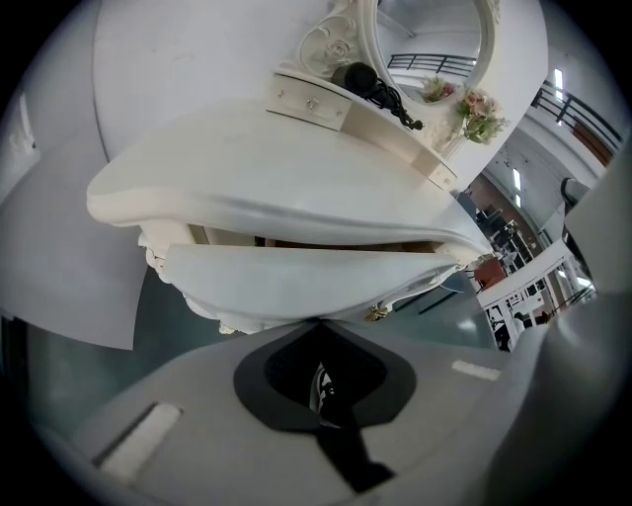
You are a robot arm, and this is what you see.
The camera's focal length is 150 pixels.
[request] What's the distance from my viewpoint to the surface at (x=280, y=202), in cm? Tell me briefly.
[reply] About 8.9cm.
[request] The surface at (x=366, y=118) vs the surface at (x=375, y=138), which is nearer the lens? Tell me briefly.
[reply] The surface at (x=366, y=118) is nearer the lens.
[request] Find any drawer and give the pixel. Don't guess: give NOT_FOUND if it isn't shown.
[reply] (x=295, y=281)
